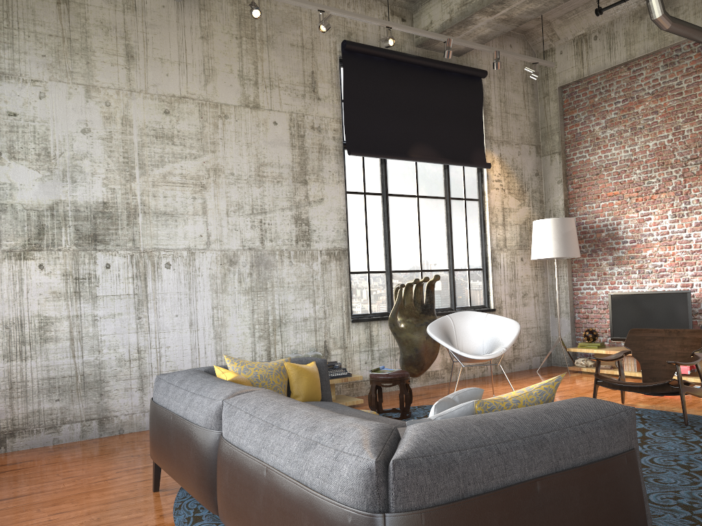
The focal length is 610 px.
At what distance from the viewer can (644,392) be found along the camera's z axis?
18.4 feet

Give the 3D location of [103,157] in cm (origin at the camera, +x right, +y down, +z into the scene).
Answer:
(-249, -126, 613)

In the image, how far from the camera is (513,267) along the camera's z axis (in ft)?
30.4

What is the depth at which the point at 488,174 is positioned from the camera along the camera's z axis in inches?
357

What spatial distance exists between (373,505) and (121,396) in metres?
4.95

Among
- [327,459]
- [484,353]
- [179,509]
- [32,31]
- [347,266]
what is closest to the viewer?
[327,459]

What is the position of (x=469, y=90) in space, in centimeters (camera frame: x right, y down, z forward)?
(172, -281, 885)

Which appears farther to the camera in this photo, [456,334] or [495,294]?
[495,294]

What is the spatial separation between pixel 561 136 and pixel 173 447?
26.2ft

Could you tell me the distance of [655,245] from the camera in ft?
27.2

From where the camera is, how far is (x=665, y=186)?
26.7 ft

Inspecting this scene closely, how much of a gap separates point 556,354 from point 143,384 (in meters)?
6.33

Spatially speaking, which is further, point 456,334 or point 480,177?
point 480,177

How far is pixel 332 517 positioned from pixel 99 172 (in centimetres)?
520

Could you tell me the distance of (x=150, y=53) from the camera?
642 centimetres

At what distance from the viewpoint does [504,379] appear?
847cm

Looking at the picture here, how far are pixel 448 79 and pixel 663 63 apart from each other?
9.28 ft

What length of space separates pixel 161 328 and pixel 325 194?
2575 mm

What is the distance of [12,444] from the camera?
5600mm

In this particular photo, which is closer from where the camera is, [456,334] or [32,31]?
[32,31]

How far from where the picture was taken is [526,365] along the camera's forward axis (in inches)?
368

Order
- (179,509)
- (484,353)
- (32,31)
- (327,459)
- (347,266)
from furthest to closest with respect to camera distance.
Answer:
(347,266) > (484,353) > (32,31) > (179,509) > (327,459)

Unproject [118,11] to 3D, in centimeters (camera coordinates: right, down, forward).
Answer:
(-239, -279, 627)
